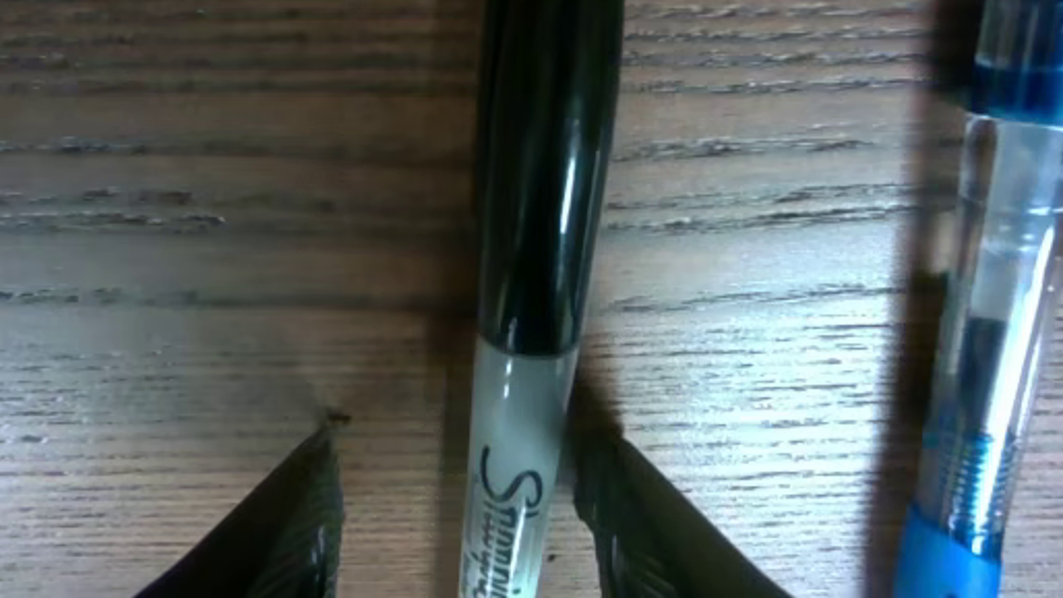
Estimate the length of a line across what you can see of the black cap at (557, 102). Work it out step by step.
Actual size ≈ 1.5 cm
Edge pixels: (480, 97), (614, 106)
Size in pixels = √((614 - 480)² + (106 - 97)²) = 134 px
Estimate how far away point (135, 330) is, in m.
0.090
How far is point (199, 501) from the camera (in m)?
0.101
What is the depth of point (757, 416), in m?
0.094
